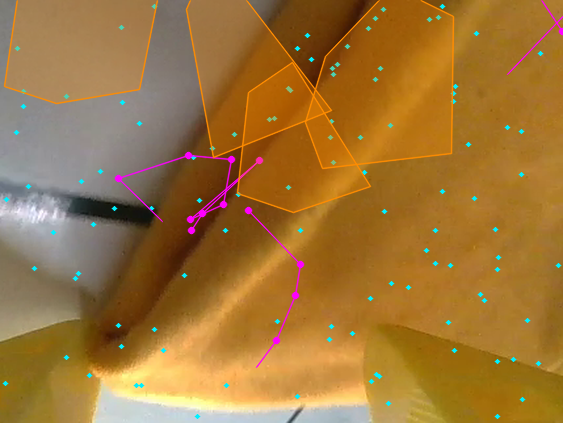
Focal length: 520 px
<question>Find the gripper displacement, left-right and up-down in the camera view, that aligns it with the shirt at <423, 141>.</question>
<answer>3.7 centimeters to the right and 3.1 centimeters up.</answer>
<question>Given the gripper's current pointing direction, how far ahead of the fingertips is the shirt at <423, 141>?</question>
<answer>Estimated 2.2 centimeters.</answer>
